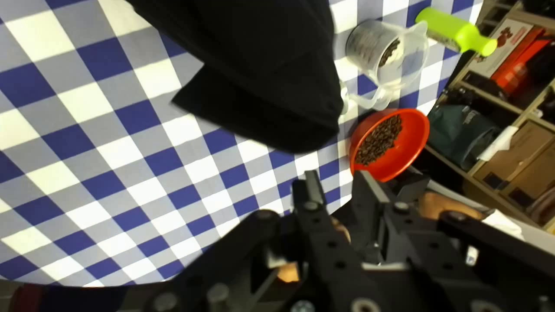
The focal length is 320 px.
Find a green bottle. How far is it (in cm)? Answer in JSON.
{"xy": [451, 27], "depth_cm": 45.9}
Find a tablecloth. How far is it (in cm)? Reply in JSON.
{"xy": [109, 152], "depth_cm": 44.8}
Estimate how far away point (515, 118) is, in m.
1.506
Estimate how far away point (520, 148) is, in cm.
146.4
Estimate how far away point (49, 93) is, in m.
0.375
